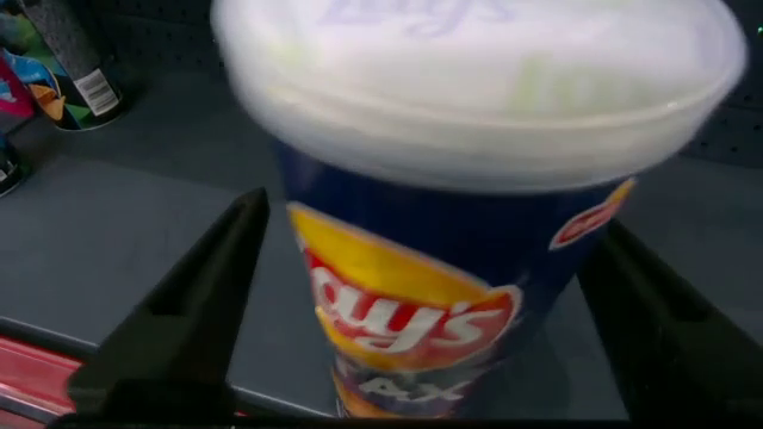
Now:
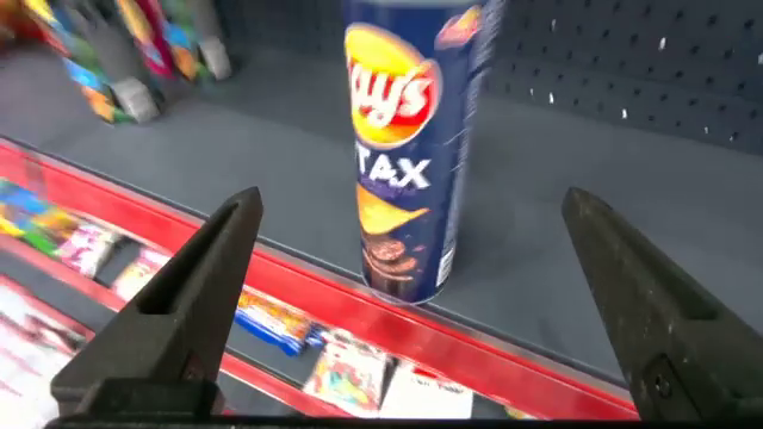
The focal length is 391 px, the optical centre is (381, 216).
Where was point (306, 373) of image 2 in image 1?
out of view
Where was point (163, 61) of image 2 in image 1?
[18, 97]
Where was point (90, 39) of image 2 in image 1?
out of view
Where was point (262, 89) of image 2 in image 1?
[170, 131]
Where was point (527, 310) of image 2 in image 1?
out of view
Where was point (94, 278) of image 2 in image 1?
out of view
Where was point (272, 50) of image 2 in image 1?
[179, 71]
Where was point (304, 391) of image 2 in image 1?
out of view
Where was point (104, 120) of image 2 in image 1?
out of view
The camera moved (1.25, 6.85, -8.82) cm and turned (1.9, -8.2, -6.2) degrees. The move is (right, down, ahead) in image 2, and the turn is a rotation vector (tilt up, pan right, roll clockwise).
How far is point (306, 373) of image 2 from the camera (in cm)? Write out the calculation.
In image 1: out of view, so can't triangulate
Depth ≈ 63.4 cm
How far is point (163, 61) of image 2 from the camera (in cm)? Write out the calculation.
In image 1: (18, 97)
Lens distortion: small
Without the rotation = (18, 97) rotated by (-1.9, 8.2, 6.2) degrees = (125, 92)
Parallax in x = 125 - 163 = -38 px
Pixels from centre = 125 - 381 = -256 px
Depth = (focal length × move right - pixels from centre × move ahead) / parallax = (391 × 1.25 - (-256) × (-8.82)) / (-38) = (488.75 - 2257.92) / (-38) = -1769.17 / (-38) = 46.6 cm
